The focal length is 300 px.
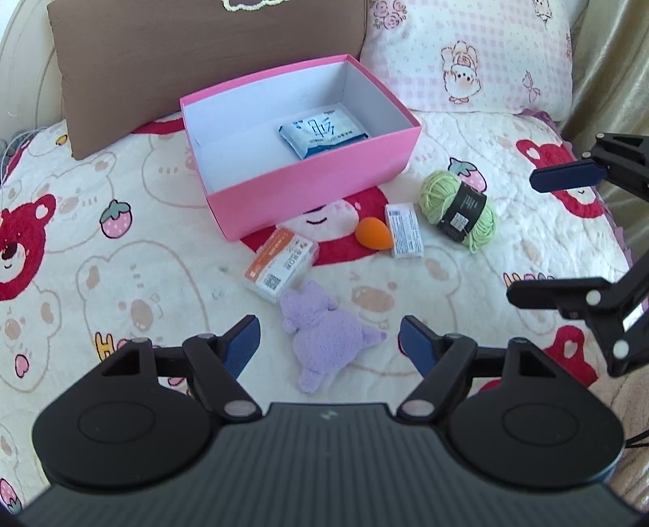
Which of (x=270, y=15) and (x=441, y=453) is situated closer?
(x=441, y=453)

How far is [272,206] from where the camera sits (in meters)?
0.366

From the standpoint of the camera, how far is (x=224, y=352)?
0.104 metres

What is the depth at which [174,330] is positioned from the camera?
32.6 centimetres

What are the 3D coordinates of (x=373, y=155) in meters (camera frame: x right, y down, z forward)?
(0.059, -0.121, 0.371)

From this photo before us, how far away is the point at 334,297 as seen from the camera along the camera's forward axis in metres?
0.363

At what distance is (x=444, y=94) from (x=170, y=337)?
0.626 m

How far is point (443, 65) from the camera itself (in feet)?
1.574

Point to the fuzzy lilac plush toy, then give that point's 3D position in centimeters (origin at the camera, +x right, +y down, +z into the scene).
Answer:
[325, 335], at (-0.2, 8.7, 30.4)

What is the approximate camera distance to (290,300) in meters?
0.325

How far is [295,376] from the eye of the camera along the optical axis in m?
0.313

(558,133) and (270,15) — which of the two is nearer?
(270,15)

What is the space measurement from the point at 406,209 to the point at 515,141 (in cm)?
35.5

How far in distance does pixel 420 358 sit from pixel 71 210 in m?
0.573

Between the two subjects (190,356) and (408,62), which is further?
(408,62)

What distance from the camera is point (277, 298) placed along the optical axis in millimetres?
337

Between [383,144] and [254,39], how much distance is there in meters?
0.313

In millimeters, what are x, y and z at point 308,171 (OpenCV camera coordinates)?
(-21, -90, 339)

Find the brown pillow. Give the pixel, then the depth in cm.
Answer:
[203, 61], 42.3 cm
